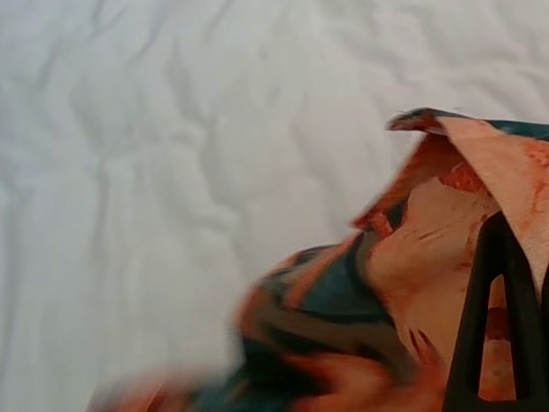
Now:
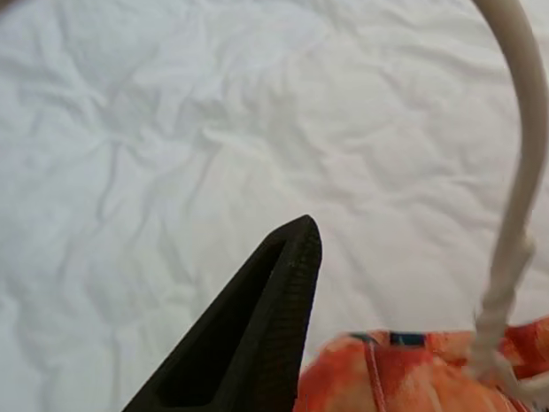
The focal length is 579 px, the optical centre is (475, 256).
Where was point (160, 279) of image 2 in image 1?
[165, 111]
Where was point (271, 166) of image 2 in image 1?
[311, 6]
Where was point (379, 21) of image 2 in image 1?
out of view
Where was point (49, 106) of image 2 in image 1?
out of view
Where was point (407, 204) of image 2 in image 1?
[464, 84]
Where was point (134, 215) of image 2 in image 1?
[139, 29]
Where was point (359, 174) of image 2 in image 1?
[414, 39]
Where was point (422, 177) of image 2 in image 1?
[484, 58]
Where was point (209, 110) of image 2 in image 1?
out of view
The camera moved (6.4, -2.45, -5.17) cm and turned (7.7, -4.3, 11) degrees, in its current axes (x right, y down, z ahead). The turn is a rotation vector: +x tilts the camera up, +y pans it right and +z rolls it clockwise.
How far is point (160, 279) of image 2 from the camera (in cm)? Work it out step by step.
Match in image 1: (165, 111)
Lens distortion: small
Corrected for the turn = (165, 111) rotated by (-7.7, 4.3, -11) degrees = (210, 249)
Disparity in x = 210 - 160 = 50 px
Pixels from centre = 210 - 475 = -265 px
Depth = (focal length * move right - pixels from centre * move ahead) / disparity = (579 * 6.4 - (-265) * (-5.17)) / 50 = (3705.6 - 1370.05) / 50 = 2335.55 / 50 = 46.7 cm
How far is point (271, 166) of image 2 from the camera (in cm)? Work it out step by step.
Match in image 1: (311, 6)
Lens distortion: small
Corrected for the turn = (311, 6) rotated by (-7.7, 4.3, -11) degrees = (328, 126)
Disparity in x = 328 - 271 = 57 px
Pixels from centre = 328 - 475 = -147 px
Depth = (focal length * move right - pixels from centre * move ahead) / disparity = (579 * 6.4 - (-147) * (-5.17)) / 57 = (3705.6 - 759.99) / 57 = 2945.61 / 57 = 51.7 cm
